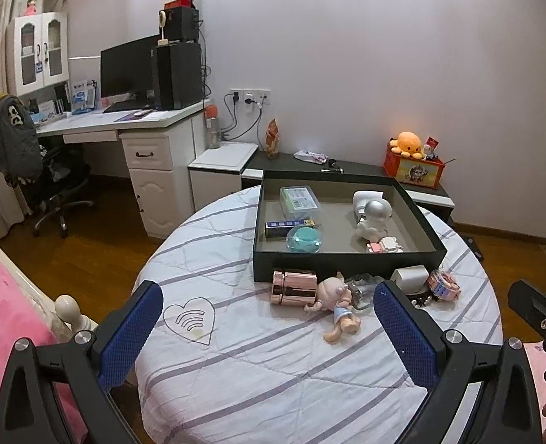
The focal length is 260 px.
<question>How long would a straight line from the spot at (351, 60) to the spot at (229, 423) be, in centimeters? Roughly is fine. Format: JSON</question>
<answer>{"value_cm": 153}</answer>
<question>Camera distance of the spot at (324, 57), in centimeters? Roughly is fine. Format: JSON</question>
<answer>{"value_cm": 118}</answer>
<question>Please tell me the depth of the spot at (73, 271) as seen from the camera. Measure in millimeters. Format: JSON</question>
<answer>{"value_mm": 1138}</answer>
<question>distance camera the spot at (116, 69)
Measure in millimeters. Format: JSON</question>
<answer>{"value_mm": 1211}</answer>
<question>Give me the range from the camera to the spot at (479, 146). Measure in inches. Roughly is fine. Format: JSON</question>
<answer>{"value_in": 48}</answer>
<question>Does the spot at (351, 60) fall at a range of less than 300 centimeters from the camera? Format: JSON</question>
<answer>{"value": true}</answer>
